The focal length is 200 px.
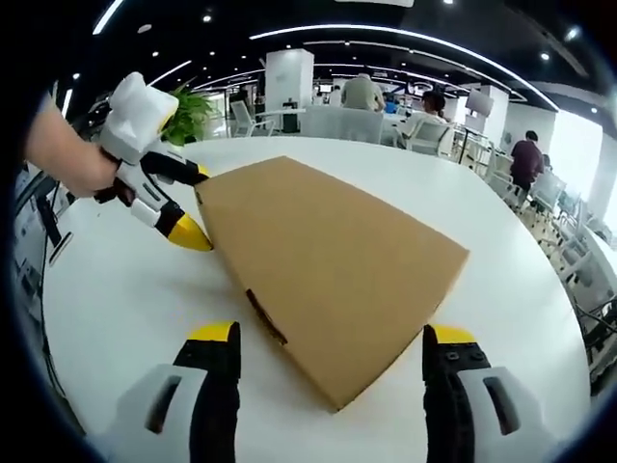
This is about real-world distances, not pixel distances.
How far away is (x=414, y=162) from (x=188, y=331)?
77.5 cm

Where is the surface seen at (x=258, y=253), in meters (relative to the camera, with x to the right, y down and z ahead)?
(-0.043, 0.012, 0.131)

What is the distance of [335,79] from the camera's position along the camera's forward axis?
488.8 cm

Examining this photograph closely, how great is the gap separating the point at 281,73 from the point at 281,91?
20.20 inches

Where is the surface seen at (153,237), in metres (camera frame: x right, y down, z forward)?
(-0.317, 0.004, 0.281)

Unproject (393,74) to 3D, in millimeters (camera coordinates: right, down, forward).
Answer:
(2188, -5038, 4586)

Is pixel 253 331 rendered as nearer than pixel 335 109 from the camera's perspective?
Yes

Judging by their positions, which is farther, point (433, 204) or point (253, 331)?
point (433, 204)

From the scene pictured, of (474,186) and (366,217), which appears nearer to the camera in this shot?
(366,217)

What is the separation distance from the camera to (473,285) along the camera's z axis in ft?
0.74

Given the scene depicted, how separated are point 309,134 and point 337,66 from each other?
597.5 cm

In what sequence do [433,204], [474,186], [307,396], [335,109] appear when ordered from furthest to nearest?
[335,109] > [474,186] > [433,204] > [307,396]

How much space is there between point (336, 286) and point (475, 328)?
0.665 ft

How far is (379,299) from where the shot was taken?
0.10m

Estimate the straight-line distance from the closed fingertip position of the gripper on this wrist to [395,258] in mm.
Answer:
54

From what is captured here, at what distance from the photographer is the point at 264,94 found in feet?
13.91

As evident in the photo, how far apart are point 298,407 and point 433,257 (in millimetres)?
161

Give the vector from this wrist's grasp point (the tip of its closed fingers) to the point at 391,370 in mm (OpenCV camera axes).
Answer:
(52, 70, 22)

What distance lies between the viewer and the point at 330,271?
0.395ft

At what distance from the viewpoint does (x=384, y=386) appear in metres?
0.14

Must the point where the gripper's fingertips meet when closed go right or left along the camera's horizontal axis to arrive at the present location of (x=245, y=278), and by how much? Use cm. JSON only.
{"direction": "left", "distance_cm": 5.8}

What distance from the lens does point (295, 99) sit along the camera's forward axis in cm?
422.0

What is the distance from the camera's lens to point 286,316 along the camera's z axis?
97 millimetres

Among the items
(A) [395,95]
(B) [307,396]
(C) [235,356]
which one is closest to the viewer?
(C) [235,356]

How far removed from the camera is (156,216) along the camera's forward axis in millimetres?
140

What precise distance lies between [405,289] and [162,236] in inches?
15.17

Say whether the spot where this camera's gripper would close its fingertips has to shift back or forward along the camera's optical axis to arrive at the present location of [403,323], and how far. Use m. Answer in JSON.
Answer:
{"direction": "back", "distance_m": 0.034}
